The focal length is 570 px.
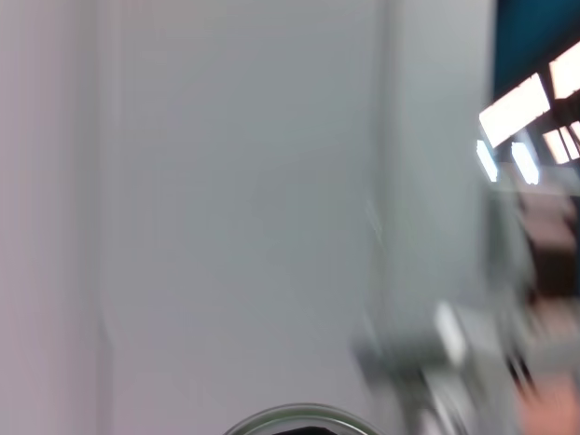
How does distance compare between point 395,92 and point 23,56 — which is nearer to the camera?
point 23,56

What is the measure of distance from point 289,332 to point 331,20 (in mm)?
447

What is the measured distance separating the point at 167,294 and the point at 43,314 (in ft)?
0.519

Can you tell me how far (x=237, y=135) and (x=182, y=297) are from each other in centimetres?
23.8

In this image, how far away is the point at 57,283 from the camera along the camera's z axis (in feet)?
2.307

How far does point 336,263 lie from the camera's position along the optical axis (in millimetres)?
840

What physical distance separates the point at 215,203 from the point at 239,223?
43 millimetres

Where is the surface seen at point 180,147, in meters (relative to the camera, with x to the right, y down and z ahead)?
(-0.147, -0.094, 0.762)

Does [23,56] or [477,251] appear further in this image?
[477,251]

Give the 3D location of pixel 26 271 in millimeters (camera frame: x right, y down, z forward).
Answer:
(-305, 63, 659)

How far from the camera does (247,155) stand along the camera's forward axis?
2.597 ft

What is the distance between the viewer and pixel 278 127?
0.799m

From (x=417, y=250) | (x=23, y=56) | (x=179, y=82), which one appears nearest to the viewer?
(x=23, y=56)

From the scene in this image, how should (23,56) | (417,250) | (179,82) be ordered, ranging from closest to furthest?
(23,56) < (179,82) < (417,250)

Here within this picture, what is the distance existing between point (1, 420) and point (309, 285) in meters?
0.423

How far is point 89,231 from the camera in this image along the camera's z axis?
732 mm

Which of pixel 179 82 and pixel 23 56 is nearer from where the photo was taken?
pixel 23 56

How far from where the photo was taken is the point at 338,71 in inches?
31.83

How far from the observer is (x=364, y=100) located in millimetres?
823

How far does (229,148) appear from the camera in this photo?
0.783 meters

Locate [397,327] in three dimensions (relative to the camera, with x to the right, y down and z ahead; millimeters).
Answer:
(165, 169, 874)

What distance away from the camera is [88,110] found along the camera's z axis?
2.303 ft

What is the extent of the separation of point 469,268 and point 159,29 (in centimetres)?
57.8
